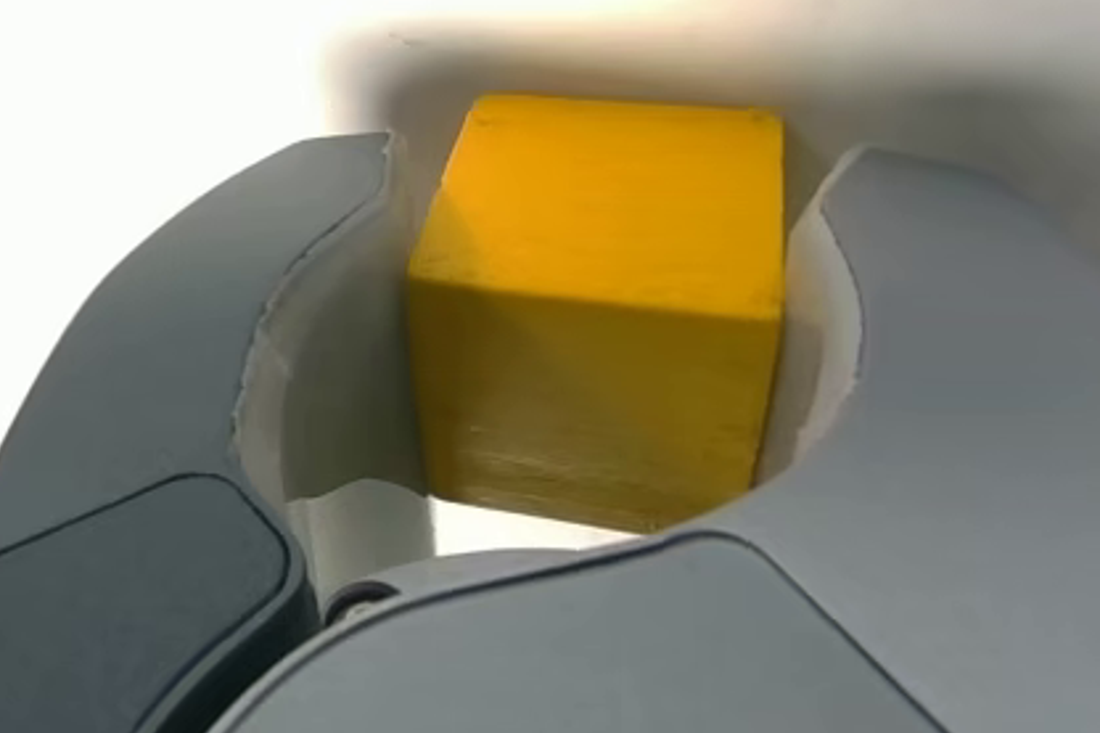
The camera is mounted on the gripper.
Input: Does a 2.2 centimetres opening suffice to grasp the yellow cube seen at x=596, y=265 across its width? (Y/N)
Output: N.
